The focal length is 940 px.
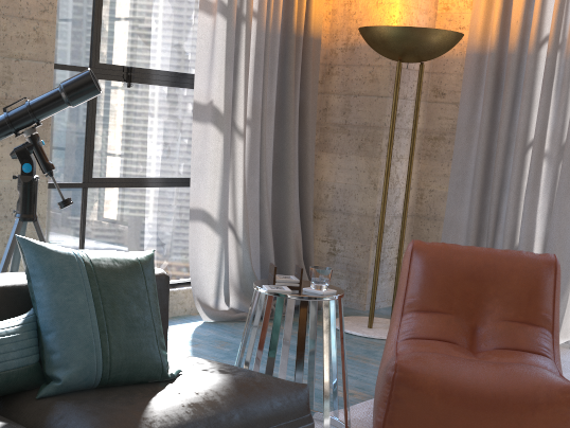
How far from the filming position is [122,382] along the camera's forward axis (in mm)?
2874

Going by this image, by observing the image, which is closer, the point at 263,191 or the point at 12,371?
the point at 12,371

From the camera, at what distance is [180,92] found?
564 centimetres

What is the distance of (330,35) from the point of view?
260 inches

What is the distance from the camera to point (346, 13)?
6.53 metres

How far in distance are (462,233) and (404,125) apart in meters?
0.84

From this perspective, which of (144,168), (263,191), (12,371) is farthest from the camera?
(263,191)

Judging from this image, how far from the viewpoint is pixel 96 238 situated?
5251 millimetres

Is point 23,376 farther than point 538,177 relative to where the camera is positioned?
No

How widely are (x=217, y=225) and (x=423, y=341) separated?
194 centimetres

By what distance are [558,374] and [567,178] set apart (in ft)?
7.24

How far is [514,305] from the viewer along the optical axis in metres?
4.17

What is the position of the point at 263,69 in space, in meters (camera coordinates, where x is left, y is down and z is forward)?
(0.14, -0.89, 5.85)

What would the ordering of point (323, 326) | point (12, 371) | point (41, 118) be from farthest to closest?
point (41, 118)
point (323, 326)
point (12, 371)

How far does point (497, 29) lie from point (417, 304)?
2639mm

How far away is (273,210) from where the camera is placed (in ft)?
20.0

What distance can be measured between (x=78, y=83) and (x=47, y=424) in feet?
5.74

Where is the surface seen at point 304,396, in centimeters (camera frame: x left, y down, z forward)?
(-7, 63, 323)

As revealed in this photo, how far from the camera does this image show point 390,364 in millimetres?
3735

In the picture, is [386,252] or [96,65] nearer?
[96,65]

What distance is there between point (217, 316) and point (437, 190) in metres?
1.96

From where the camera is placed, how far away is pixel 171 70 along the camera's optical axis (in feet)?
18.2

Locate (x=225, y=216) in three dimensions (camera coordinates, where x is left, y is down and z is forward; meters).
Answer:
(0.36, 0.02, 5.65)
